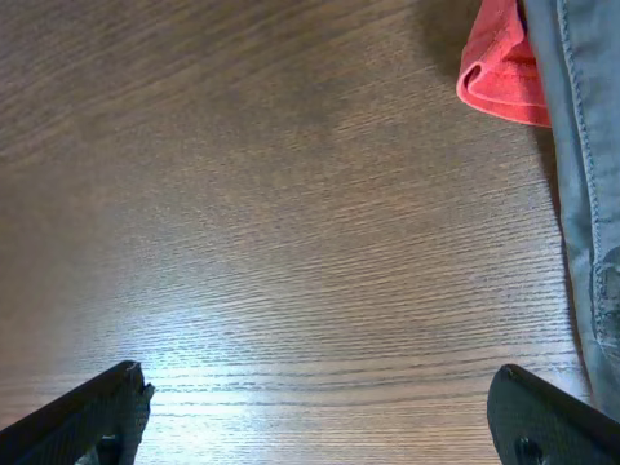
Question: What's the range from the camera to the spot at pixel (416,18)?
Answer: 15.0 centimeters, roughly.

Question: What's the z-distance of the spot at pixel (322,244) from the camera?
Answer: That's 19.3 centimeters.

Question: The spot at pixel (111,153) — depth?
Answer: Somewhere near 21.2 centimeters.

